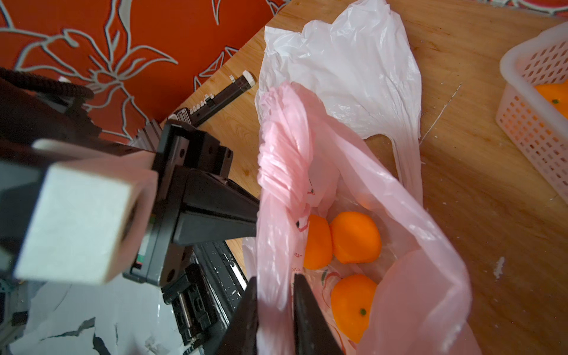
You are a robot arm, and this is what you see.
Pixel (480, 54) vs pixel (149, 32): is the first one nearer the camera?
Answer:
yep
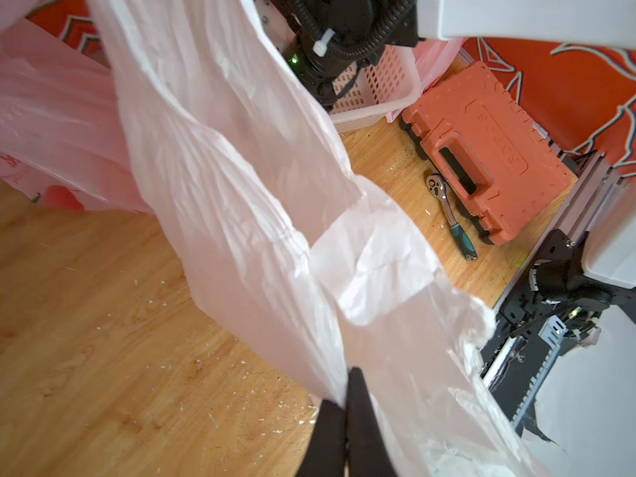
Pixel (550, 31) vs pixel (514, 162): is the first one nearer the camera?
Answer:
yep
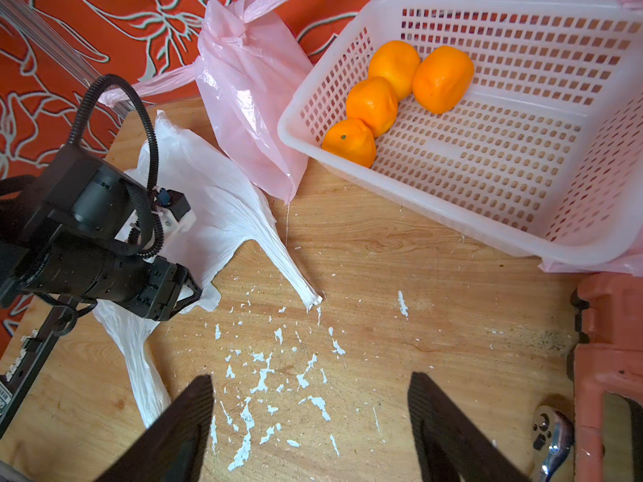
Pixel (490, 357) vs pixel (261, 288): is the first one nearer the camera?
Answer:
yep
